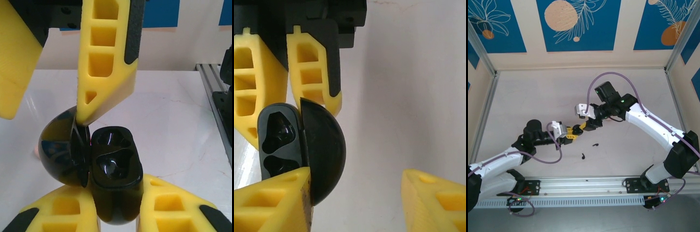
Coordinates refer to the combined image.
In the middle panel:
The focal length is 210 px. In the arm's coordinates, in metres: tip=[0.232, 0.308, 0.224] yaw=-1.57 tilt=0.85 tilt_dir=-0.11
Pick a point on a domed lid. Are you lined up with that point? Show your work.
Domed lid: pixel (326, 145)
Going straight down, the gripper lands at: (337, 183)
Error right in the image ≈ -0.015 m
Error up in the image ≈ 0.013 m
Image right, in the arm's axes = (cos(yaw), sin(yaw)) = (cos(-1.57), sin(-1.57)) = (0.001, -1.000)
Image up, in the arm's axes = (-sin(yaw), cos(yaw)) = (1.000, 0.001)
Move = error right · image right + error up · image up = -0.015 · (0.001, -1.000) + 0.013 · (1.000, 0.001) = (0.013, 0.015) m
New position = tip + move = (0.232, 0.308) + (0.013, 0.015) = (0.245, 0.323) m
Length of the move = √(0.013² + 0.015²) = 0.01985 m
Lined up (within 0.02 m)? 0.01985 < 0.02, so yes
